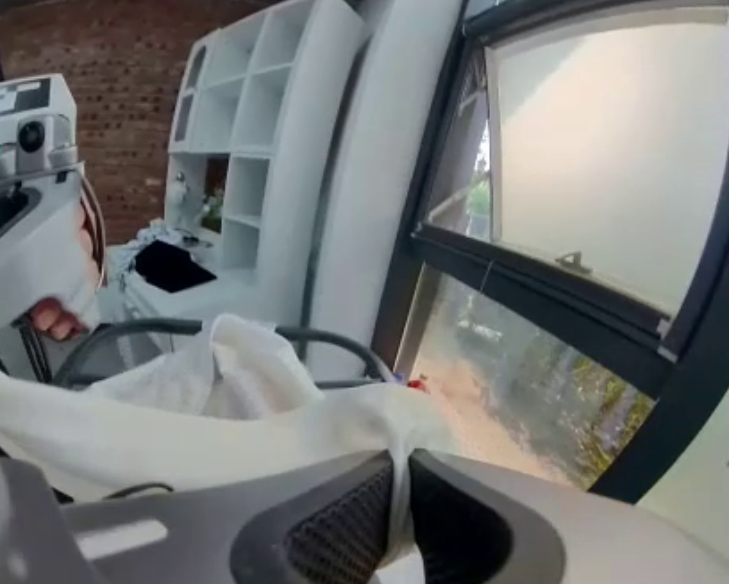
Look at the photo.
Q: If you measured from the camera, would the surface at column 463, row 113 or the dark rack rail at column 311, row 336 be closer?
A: The dark rack rail at column 311, row 336 is nearer the lens.
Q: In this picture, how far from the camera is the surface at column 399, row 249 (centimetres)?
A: It's roughly 99.4cm from the lens.
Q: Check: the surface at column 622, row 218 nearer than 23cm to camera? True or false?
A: false
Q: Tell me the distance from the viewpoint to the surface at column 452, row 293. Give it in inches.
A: Somewhere near 40.7in.
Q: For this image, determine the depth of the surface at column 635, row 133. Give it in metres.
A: I'd say 0.387m.
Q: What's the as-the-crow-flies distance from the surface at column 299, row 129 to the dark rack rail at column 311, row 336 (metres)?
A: Approximately 0.780m.
